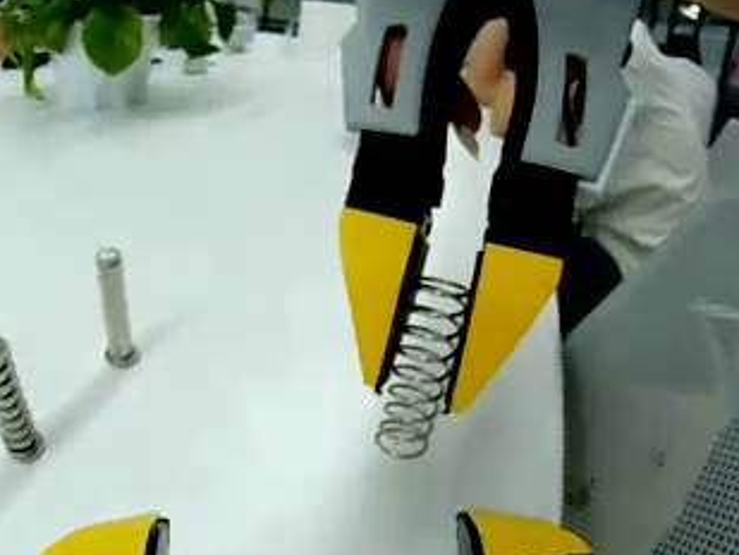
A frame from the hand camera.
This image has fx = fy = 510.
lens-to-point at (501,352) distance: 5.1 inches
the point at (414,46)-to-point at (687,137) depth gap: 25.7 inches
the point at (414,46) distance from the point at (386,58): 0.4 inches
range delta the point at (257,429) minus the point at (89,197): -6.1 inches
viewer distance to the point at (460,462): 8.5 inches
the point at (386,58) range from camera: 5.4 inches
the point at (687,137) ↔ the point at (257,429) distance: 36.3 inches
